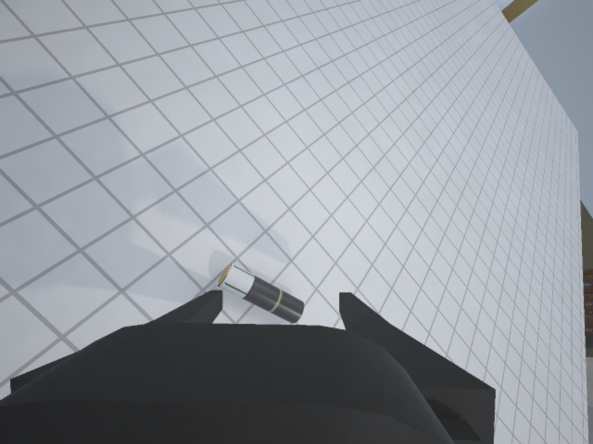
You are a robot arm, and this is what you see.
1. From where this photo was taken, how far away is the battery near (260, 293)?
144 mm
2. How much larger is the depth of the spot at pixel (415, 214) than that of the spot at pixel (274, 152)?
66 mm
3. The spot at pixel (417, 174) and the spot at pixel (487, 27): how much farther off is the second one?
332 mm
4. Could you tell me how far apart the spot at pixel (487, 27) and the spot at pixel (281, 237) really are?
785 mm
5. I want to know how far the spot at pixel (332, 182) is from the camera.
215 mm
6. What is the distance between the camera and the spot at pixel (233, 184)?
170 mm
